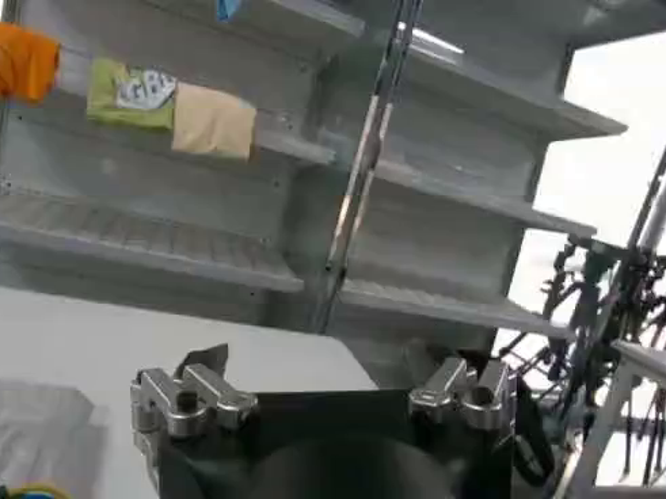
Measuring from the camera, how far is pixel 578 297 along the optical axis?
6.131ft

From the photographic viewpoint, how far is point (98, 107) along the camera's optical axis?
984mm

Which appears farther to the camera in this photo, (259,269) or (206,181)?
(206,181)

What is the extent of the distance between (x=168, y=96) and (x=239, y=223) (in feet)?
1.850

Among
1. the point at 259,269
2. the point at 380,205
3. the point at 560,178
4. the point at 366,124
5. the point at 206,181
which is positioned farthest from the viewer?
the point at 560,178

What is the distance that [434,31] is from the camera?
1.624m

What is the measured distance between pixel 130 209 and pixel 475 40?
53.62 inches

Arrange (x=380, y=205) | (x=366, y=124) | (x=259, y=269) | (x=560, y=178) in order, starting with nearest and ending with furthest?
(x=366, y=124) → (x=259, y=269) → (x=380, y=205) → (x=560, y=178)

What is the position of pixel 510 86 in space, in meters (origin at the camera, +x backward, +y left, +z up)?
(-1.403, -0.540, 0.497)

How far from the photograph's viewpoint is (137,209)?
1.422 metres

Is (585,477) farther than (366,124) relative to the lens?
Yes

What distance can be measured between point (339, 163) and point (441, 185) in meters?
0.335

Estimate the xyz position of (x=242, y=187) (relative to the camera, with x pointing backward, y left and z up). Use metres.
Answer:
(-1.506, 0.308, 0.207)

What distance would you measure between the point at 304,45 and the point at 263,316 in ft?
3.005

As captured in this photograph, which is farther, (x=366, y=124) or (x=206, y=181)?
(x=206, y=181)

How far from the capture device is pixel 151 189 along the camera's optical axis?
4.656 feet

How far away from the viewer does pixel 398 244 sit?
174.3 cm

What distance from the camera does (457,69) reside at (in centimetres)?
133.9

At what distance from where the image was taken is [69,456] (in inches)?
11.97

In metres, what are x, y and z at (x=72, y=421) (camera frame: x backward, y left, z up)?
(-0.329, 0.200, -0.132)

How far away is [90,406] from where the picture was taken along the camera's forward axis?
1.153 feet

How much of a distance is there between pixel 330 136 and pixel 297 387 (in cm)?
95.6

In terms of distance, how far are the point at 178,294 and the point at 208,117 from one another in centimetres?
66.2
